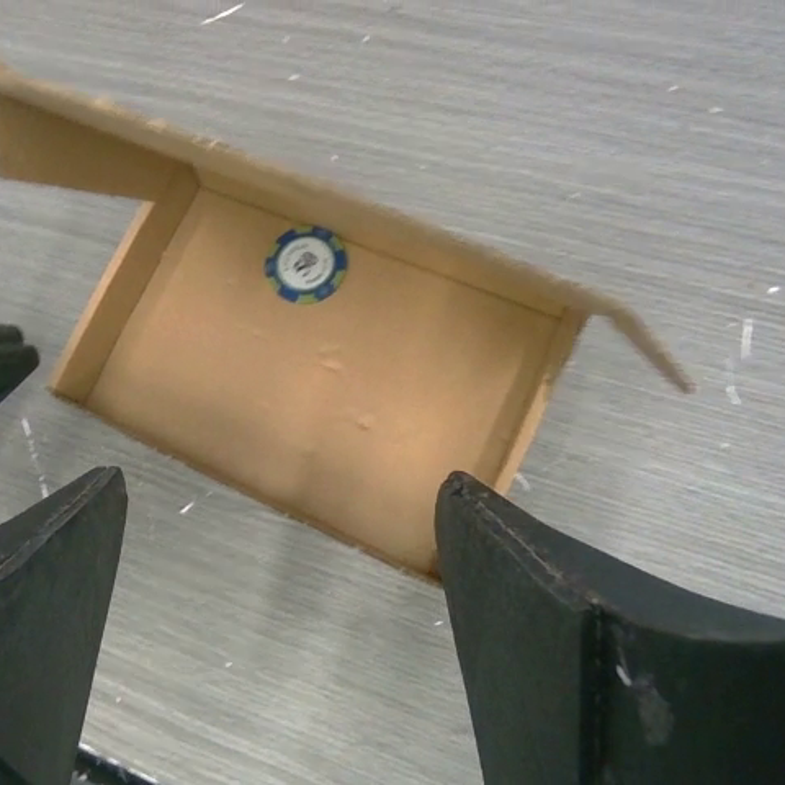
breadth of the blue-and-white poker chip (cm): 3.9
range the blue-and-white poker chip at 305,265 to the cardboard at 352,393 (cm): 6.8
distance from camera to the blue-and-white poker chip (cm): 34.4
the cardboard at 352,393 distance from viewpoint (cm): 32.6
